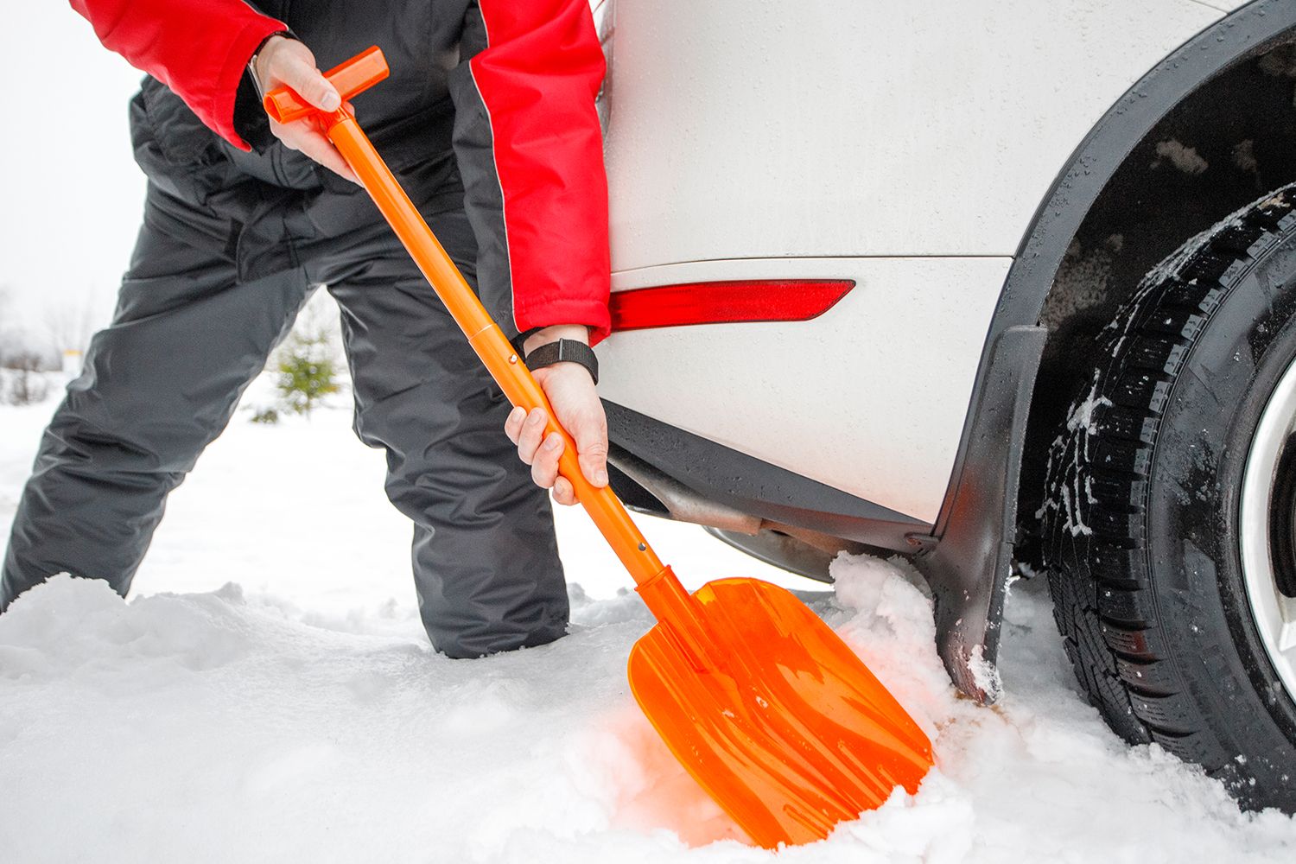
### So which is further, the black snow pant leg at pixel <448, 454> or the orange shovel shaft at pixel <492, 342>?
black snow pant leg

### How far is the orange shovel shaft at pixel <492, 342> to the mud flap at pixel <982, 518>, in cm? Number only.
44.4

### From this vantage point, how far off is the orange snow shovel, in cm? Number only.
88.8

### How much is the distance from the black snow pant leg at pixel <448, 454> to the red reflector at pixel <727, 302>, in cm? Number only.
42.6

